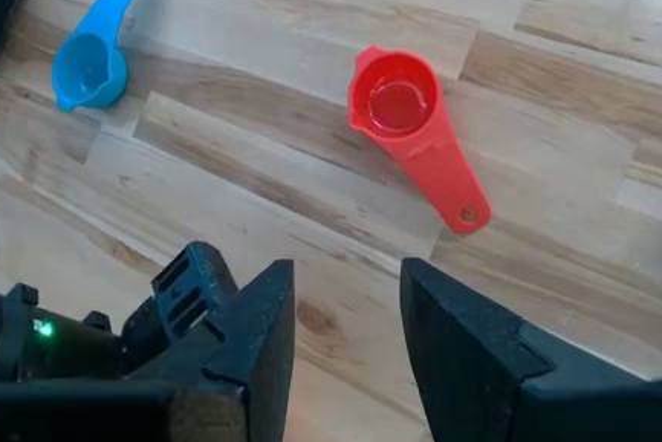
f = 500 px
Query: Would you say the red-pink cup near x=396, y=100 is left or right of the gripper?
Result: right
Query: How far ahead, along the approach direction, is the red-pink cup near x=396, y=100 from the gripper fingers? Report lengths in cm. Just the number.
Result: 25.5
